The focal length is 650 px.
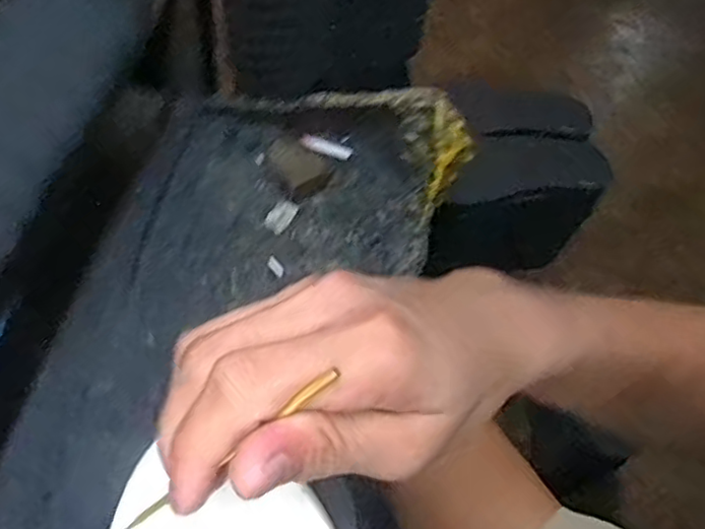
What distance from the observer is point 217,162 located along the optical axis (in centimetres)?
66.4

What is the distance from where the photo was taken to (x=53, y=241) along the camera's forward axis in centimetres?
57.2

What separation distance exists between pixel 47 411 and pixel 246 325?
0.39 m

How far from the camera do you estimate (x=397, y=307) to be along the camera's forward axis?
8.33 inches

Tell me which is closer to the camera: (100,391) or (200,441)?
(200,441)

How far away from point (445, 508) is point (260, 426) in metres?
0.46

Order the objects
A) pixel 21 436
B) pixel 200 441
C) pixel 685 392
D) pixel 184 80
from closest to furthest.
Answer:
pixel 200 441 → pixel 685 392 → pixel 21 436 → pixel 184 80

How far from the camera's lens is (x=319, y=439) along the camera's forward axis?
19.3 cm

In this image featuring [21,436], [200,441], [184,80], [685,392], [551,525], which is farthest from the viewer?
[184,80]

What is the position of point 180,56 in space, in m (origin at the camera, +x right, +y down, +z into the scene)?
(-0.176, -0.213, 0.635)

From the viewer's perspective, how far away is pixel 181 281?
60.0 centimetres

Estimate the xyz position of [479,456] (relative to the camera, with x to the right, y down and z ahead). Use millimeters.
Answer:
(108, 165, 596)

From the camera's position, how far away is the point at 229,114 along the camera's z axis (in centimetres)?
67.0

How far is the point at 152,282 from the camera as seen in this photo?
0.60 metres

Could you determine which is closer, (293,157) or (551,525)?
(551,525)

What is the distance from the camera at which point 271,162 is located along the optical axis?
669 mm

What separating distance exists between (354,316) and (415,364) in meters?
0.02

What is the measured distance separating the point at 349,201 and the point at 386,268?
0.266ft

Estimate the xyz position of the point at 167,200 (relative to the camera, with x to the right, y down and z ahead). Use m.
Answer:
(-0.188, -0.065, 0.638)

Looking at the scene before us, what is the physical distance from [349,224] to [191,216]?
158mm

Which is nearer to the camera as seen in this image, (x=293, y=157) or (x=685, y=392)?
(x=685, y=392)

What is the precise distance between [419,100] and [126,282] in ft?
1.08

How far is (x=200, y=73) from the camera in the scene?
25.41 inches
